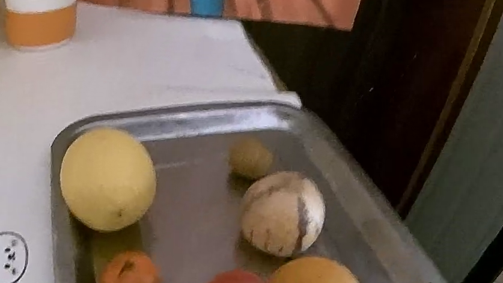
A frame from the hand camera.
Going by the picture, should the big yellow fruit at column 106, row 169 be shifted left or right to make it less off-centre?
right

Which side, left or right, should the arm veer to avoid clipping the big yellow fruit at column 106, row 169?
right

